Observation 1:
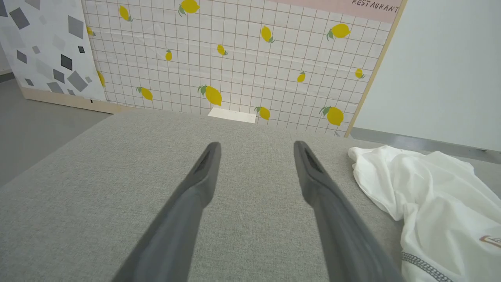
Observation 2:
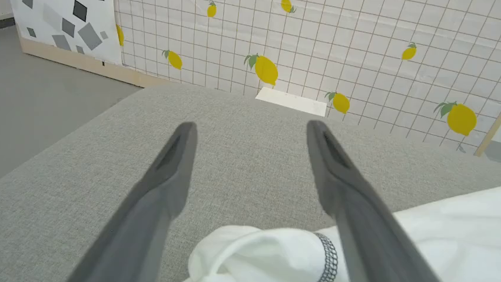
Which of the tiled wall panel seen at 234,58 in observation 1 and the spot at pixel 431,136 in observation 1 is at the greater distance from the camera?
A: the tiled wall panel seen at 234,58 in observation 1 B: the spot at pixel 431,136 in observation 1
B: the spot at pixel 431,136 in observation 1
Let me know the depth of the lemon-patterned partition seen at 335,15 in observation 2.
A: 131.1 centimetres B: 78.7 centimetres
B: 78.7 centimetres
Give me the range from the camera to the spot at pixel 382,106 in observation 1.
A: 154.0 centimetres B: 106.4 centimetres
B: 106.4 centimetres
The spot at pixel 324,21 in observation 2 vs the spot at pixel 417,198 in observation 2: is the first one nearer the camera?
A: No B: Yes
A: No
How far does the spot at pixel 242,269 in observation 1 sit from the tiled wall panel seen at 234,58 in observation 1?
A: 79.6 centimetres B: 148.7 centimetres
A: 79.6 centimetres
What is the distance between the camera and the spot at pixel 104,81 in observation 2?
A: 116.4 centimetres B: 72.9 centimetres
A: 116.4 centimetres
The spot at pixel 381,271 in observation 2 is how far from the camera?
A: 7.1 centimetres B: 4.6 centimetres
A: 7.1 centimetres
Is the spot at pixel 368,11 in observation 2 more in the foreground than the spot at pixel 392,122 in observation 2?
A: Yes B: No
A: Yes
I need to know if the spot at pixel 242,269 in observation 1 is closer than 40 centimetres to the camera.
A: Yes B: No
A: Yes
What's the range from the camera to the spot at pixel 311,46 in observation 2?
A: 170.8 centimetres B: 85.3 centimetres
B: 85.3 centimetres
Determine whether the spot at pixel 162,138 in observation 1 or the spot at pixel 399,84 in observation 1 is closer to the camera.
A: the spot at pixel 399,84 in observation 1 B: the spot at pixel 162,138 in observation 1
B: the spot at pixel 162,138 in observation 1
